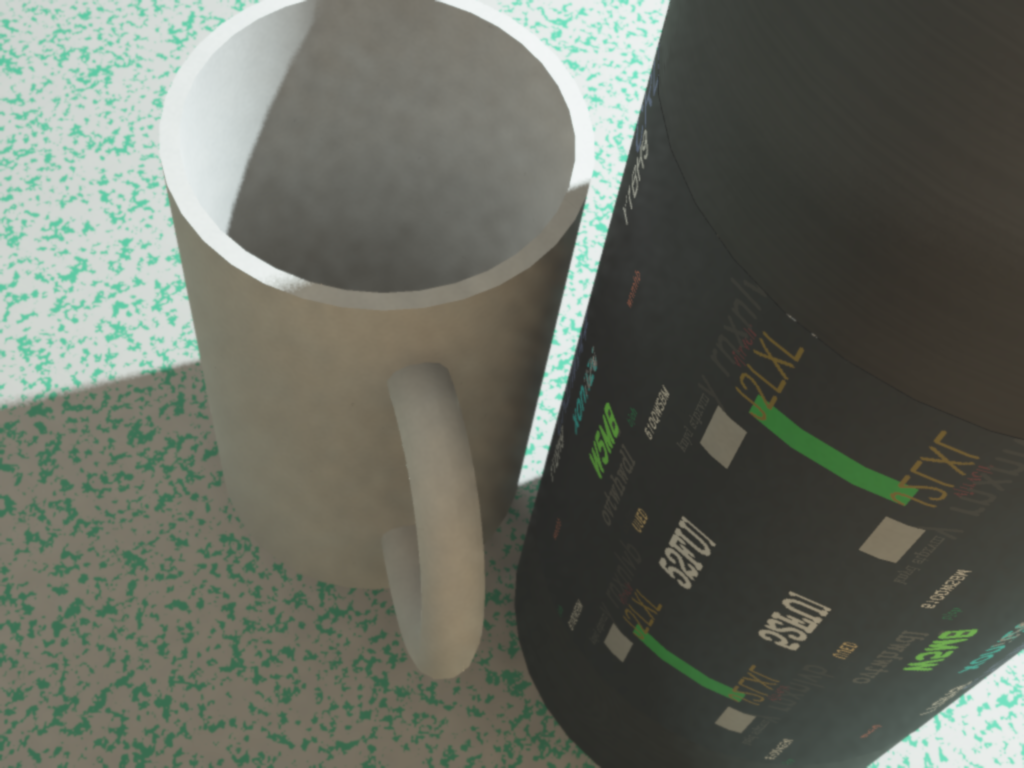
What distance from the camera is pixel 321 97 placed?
0.23m

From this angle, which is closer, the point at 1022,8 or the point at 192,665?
the point at 1022,8

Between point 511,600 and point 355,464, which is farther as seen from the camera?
point 511,600

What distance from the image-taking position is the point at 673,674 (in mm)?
205

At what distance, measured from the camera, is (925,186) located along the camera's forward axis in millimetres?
106

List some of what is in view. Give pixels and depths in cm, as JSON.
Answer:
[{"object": "mug", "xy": [377, 204], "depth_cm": 26.4}]

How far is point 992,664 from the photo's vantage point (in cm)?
18.7

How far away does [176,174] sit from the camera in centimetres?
19.1

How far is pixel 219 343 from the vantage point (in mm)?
210

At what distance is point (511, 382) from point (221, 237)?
57 mm

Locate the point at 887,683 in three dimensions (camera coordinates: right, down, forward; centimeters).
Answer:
(5.4, 4.3, 18.4)

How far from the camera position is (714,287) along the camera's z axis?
13.7cm

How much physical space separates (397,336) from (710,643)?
64 mm

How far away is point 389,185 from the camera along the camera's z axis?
25.8cm

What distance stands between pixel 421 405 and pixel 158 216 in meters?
0.15

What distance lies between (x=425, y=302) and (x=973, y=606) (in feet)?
0.27

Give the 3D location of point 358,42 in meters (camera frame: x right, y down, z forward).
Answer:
(-0.027, -0.060, 0.224)

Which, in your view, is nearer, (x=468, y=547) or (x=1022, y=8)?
(x=1022, y=8)
